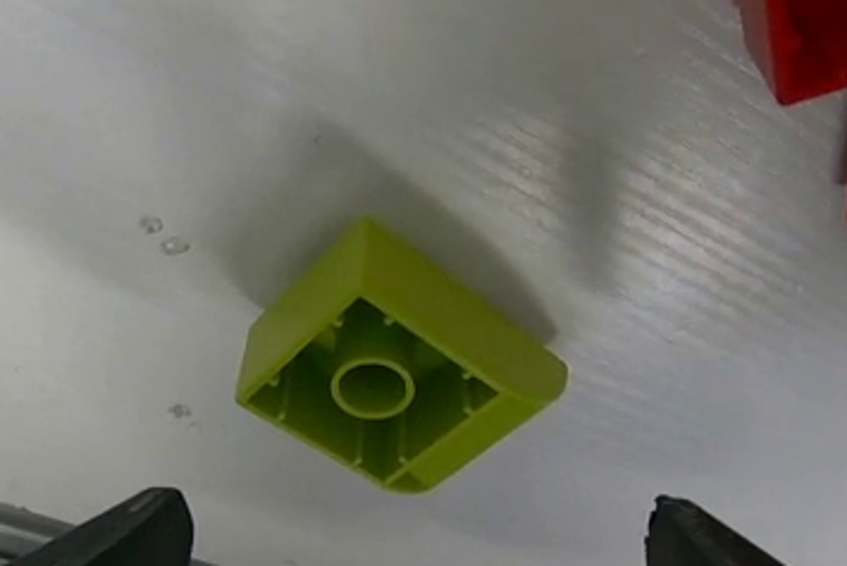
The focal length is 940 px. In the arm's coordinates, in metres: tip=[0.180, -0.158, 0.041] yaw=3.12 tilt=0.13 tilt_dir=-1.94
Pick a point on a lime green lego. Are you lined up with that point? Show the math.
Lime green lego: pixel (394, 359)
Where the gripper would land: (404, 445)
Gap right in the image ≈ -0.001 m
Gap up in the image ≈ 0.020 m
Image right, in the arm's axes = (cos(yaw), sin(yaw)) = (cos(3.12), sin(3.12)) = (-1.000, 0.022)
Image up, in the arm's axes = (-sin(yaw), cos(yaw)) = (-0.022, -1.000)
Move = gap right * image right + gap up * image up = -0.001 * (-1.000, 0.022) + 0.020 * (-0.022, -1.000) = (0.001, -0.020) m
Goal = tip + move = (0.180, -0.158) + (0.001, -0.020) = (0.181, -0.178) m
Length of the move = sqrt(0.001^2 + (-0.020)^2) = 0.02002 m
Lined up (within 0.02 m)? 0.02002 >= 0.02, so no
